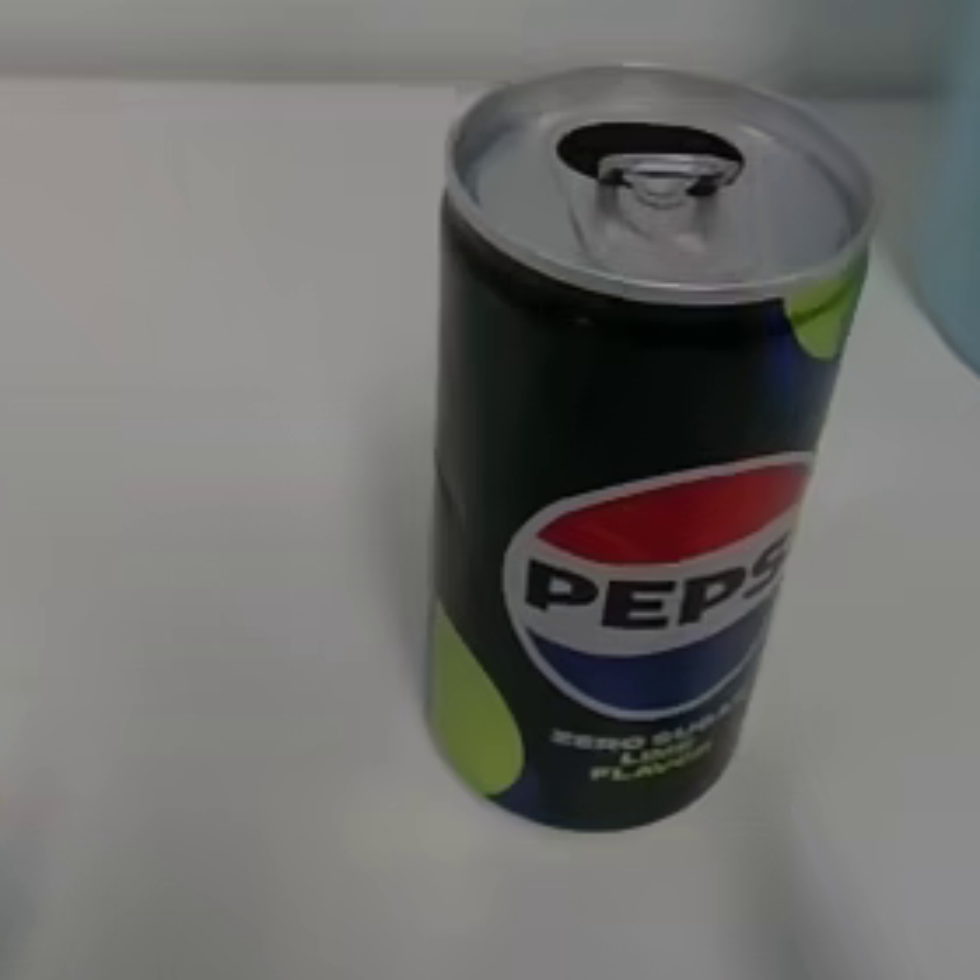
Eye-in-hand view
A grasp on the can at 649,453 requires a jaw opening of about 49 mm.
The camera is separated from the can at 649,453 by 159 mm.
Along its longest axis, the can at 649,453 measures 110 mm.
